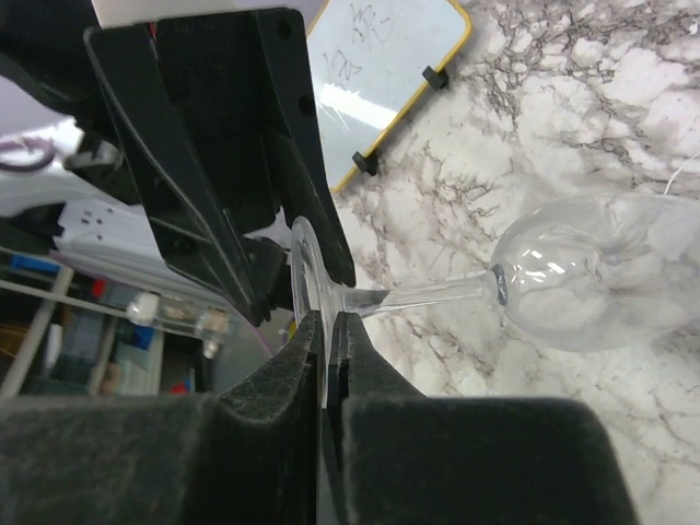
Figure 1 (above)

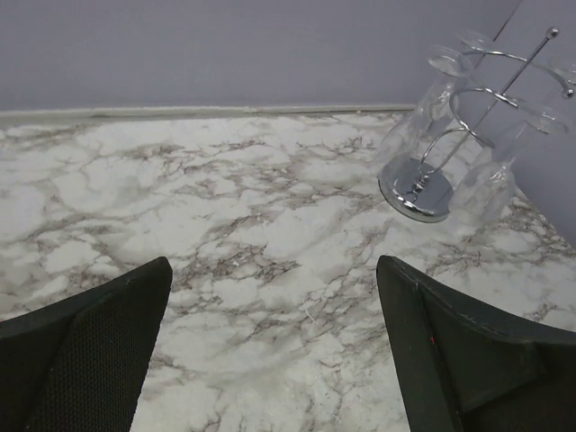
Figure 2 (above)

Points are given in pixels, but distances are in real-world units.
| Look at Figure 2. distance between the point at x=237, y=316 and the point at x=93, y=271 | 18.2 cm |
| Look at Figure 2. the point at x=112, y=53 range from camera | 53.5 cm |
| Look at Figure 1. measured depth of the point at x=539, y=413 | 3.3 cm |
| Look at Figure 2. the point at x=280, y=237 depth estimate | 52.1 cm |
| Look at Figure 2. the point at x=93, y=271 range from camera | 42.2 cm |
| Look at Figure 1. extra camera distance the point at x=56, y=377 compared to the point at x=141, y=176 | 202.4 cm |
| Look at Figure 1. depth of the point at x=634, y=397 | 26.1 cm |
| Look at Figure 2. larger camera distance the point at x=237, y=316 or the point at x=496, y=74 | the point at x=496, y=74 |
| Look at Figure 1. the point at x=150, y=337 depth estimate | 254.3 cm |
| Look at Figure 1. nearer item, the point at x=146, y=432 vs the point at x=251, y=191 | the point at x=146, y=432 |
